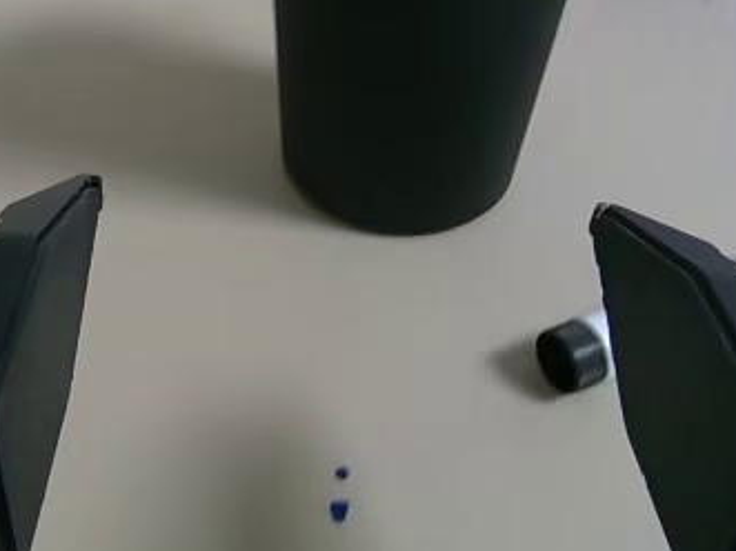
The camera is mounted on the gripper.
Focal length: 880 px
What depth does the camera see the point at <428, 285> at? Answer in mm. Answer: Looks like 222 mm.
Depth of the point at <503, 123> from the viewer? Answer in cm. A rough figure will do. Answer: The camera is 21 cm from the point at <503, 123>.
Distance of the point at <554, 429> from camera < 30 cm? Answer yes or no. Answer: yes
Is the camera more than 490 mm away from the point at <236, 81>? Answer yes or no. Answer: no
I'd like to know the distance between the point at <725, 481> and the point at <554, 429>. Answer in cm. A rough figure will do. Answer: 10 cm or so.
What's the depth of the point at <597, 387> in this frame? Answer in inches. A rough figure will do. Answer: Around 8 in.
